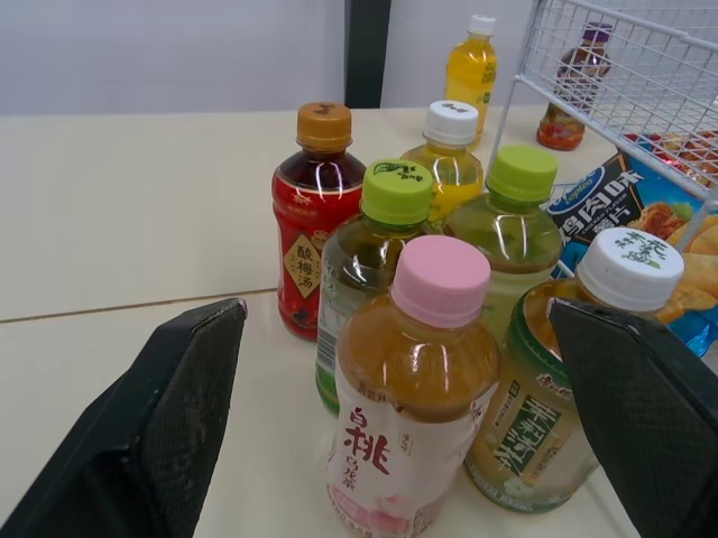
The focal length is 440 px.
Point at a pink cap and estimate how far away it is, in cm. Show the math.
Pixel: (441, 283)
Edge pixels: (397, 267), (484, 295)
Span in the image = sqrt((484 - 397)^2 + (295 - 267)^2) = 91 px
Physical span ≈ 2.9 cm
Distance from the camera = focal length * physical span / span in the image = 440 * 2.9 / 91 = 14.0 cm
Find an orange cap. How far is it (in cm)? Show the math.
Pixel: (324, 127)
Edge pixels: (297, 126), (350, 126)
Span in the image = 350 - 297 = 53 px
Physical span ≈ 2.8 cm
Distance from the camera = focal length * physical span / span in the image = 440 * 2.8 / 53 = 23.2 cm
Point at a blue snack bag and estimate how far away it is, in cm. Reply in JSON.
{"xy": [595, 200], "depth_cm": 32.4}
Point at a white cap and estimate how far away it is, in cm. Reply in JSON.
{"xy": [632, 269], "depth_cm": 14.4}
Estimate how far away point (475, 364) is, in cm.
15.2
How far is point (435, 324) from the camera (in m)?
0.141
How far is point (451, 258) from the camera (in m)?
0.143
